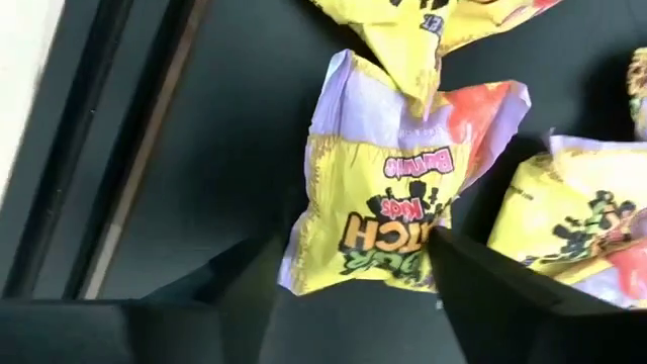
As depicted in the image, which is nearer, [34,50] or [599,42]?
[34,50]

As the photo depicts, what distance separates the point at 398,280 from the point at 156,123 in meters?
0.092

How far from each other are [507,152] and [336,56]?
3.17 inches

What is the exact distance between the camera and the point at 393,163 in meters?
0.093

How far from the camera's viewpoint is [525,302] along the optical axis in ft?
0.204

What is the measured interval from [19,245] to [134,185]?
0.032 metres

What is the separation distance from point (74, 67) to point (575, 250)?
6.67 inches

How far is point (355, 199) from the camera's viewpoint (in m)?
0.094

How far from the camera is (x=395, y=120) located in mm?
92

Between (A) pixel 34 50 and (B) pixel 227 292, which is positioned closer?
(B) pixel 227 292

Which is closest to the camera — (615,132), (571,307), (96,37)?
(571,307)

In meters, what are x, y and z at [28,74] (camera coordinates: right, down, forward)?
(-0.078, -0.029, 0.085)

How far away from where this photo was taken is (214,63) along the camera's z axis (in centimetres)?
10.2

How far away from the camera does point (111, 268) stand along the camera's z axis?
0.111 m

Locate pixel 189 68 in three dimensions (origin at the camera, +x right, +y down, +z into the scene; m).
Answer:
(-0.043, -0.036, 0.101)

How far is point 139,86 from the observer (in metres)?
0.087

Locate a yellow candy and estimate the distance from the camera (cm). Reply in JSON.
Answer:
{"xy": [389, 197], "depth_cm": 9.4}

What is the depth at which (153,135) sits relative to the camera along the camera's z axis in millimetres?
102
